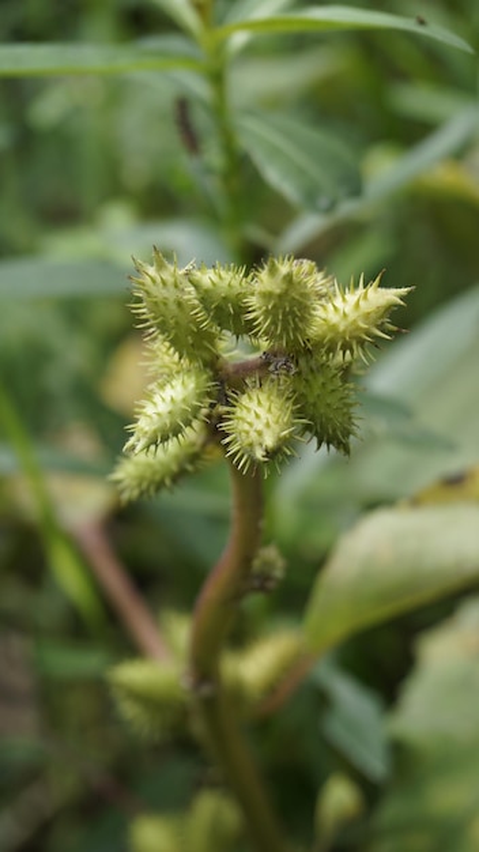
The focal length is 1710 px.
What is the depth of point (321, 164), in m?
0.381
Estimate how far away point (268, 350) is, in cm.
27.6
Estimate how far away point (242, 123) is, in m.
0.398
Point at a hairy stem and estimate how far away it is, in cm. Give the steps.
Location: (210, 656)
Endpoints: (232, 466), (256, 849)
Span in pixels = √((256 - 232)² + (849 - 466)²) = 384 px
True span ≈ 7.5 cm
Distance = focal length · true span / span in pixels = 1710 · 7.5 / 384 = 33.4 cm
